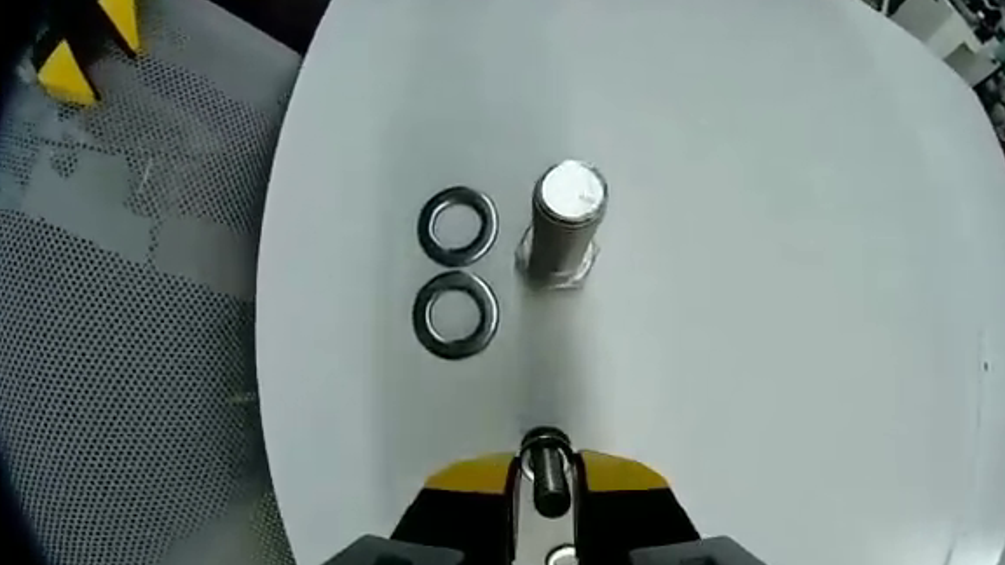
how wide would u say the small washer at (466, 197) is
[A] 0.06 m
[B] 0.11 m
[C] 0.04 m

[C]

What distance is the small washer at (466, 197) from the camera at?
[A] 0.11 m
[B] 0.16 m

[B]

